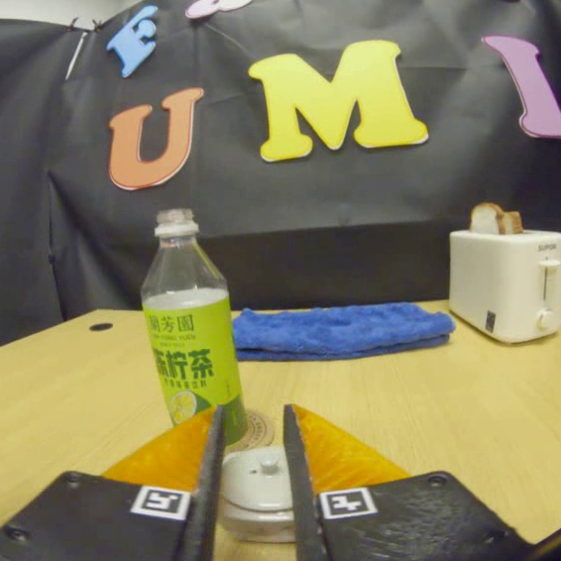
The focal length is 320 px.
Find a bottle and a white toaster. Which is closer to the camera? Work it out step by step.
Bottle: pixel (182, 289), depth ≈ 19.3 cm
White toaster: pixel (508, 268), depth ≈ 31.1 cm
Comparison: 19.3 < 31.1
Closer: bottle
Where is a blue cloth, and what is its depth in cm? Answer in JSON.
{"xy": [346, 332], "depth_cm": 43.8}
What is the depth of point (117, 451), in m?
0.213
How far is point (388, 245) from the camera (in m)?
0.570
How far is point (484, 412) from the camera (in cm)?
20.8
